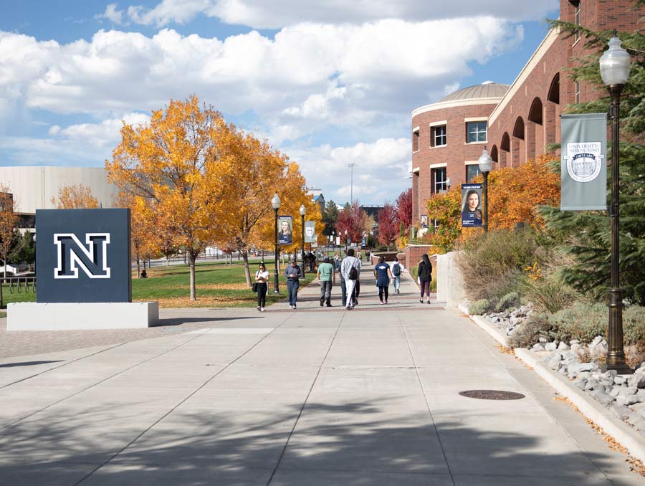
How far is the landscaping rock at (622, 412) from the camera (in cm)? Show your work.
Edges: (610, 404), (629, 418)
Actual size ≈ 23.2 cm
Size in the image = √((629 − 610)² + (418 − 404)²) = 24 px
Focal length ≈ 710 px
Depth = focal length × actual size / size in the image = 710 × 23.2 / 24 = 686.3 cm
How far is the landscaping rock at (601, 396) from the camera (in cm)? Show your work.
Edges: (593, 390), (611, 403)
Actual size ≈ 24.0 cm
Size in the image = √((611 − 593)² + (403 − 390)²) = 22 px
Depth = focal length × actual size / size in the image = 710 × 24.0 / 22 = 774.5 cm
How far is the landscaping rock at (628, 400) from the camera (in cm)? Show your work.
Edges: (616, 401), (639, 398)
Actual size ≈ 25.5 cm
Size in the image = √((639 − 616)² + (401 − 398)²) = 23 px
Depth = focal length × actual size / size in the image = 710 × 25.5 / 23 = 787.2 cm
